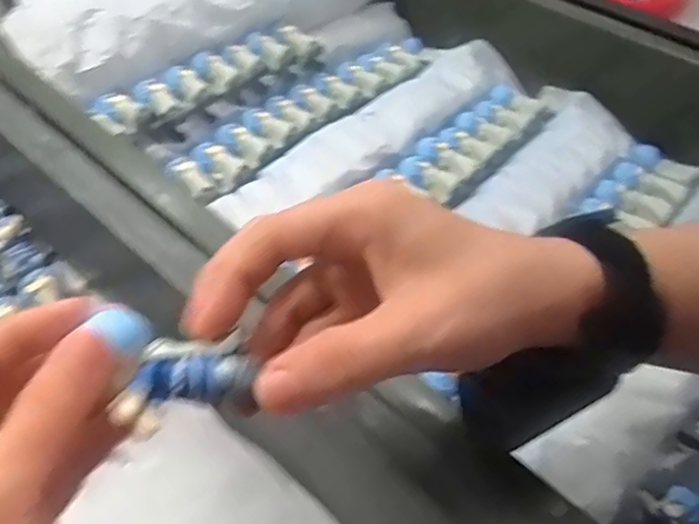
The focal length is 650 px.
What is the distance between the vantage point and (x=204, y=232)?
14.54 inches

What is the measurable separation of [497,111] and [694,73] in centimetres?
15.6

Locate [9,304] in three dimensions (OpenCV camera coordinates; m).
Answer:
(-0.226, 0.026, 0.436)

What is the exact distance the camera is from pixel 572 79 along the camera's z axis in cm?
60.5

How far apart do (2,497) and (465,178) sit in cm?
39.1

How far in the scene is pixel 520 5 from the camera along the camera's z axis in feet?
1.95

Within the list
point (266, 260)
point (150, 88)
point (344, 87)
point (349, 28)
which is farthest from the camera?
point (349, 28)

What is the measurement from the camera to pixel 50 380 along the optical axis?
7.62 inches

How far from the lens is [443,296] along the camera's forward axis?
206 mm

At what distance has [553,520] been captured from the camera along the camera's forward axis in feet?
0.90

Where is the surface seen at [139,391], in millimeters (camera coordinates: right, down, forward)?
(-66, 39, 209)

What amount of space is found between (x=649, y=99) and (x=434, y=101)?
0.606 feet

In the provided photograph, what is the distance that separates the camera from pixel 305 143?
1.710 ft

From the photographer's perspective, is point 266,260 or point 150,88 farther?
point 150,88

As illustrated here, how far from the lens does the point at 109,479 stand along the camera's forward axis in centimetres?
38.7

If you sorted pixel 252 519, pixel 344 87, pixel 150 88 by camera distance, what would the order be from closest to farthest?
pixel 252 519 → pixel 150 88 → pixel 344 87

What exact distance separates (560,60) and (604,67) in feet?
0.14

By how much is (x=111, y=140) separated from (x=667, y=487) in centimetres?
38.2

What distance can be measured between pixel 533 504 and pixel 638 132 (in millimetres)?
426

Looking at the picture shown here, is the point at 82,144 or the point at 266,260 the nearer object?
the point at 266,260

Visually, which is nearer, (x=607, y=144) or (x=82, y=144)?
(x=82, y=144)

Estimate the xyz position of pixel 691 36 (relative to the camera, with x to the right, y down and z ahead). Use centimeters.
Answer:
(28.5, -18.9, 53.0)

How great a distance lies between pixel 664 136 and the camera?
575mm
